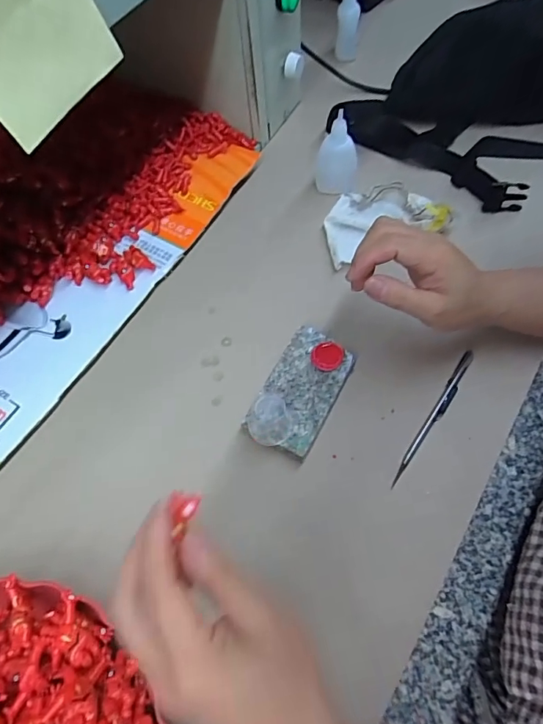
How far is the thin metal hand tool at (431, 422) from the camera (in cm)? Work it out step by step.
Edges: (472, 352), (392, 488)
Actual span parallel to the image plane ≈ 13.5 cm
Span in pixels = √((472 - 392)² + (488 - 352)²) = 158 px
Focal length ≈ 470 px
Distance from the camera = focal length × actual span / span in pixels = 470 × 13.5 / 158 = 40.2 cm
